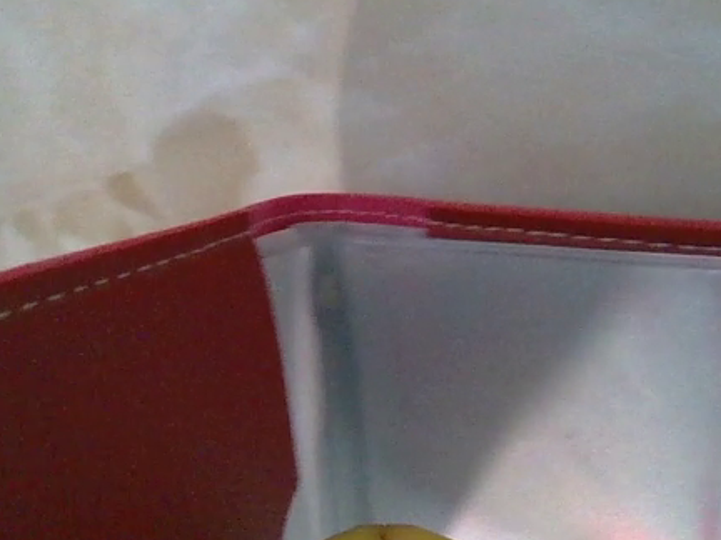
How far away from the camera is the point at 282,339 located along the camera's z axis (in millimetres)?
102

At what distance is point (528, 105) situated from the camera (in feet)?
0.287

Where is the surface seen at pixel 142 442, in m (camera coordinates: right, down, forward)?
(-0.024, 0.019, 0.072)

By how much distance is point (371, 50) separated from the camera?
3.82 inches

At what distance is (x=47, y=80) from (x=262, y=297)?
7.6 cm

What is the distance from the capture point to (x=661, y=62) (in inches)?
3.08

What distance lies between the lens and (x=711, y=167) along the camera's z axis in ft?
0.257

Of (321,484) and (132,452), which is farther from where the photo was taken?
(321,484)

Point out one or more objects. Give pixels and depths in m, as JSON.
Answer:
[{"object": "raised red cover", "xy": [44, 455], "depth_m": 0.063}]

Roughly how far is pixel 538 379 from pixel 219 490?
44 millimetres

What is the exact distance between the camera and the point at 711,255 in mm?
76

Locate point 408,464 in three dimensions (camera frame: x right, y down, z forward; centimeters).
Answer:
(0.7, 3.0, 10.1)

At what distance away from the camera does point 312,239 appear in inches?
3.89

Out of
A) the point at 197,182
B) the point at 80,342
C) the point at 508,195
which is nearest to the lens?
the point at 80,342

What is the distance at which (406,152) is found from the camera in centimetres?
9.9

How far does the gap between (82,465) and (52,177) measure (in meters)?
0.094

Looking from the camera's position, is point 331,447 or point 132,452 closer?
point 132,452

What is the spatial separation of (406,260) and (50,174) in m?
0.090
